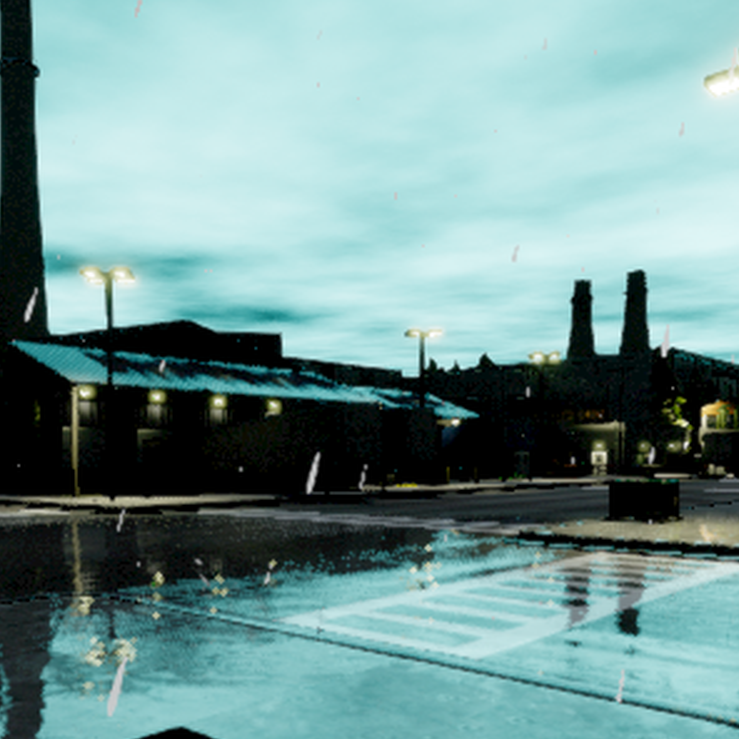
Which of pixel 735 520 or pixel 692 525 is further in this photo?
pixel 735 520

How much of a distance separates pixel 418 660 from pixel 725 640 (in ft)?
13.7

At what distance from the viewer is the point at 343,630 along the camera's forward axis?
9.02 meters

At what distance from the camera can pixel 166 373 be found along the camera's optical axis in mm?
43514

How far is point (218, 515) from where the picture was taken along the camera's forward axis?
91.8ft

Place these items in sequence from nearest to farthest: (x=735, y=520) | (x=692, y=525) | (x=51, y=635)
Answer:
(x=51, y=635)
(x=692, y=525)
(x=735, y=520)

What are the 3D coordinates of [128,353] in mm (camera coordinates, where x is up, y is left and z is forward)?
(798, 14112, 45706)

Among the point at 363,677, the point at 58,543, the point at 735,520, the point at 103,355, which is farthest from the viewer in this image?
the point at 103,355

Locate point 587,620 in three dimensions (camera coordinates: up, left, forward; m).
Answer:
(-3.14, -2.64, 9.97)

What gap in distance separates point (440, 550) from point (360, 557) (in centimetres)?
227

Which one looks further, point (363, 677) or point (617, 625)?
point (617, 625)

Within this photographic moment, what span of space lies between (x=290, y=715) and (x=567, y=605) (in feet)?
22.2

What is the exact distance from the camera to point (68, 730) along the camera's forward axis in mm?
4581

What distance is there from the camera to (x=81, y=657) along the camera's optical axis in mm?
6393

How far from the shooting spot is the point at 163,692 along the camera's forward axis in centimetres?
547

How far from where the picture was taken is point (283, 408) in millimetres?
55746

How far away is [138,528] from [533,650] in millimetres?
16719

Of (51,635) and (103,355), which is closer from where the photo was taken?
(51,635)

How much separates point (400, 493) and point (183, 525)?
20.2 meters

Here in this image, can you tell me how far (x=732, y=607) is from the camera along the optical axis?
36.3 feet

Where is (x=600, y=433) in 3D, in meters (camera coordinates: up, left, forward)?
(-6.73, -21.22, 79.71)

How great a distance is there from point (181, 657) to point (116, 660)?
1.85 feet

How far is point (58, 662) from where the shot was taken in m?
6.20
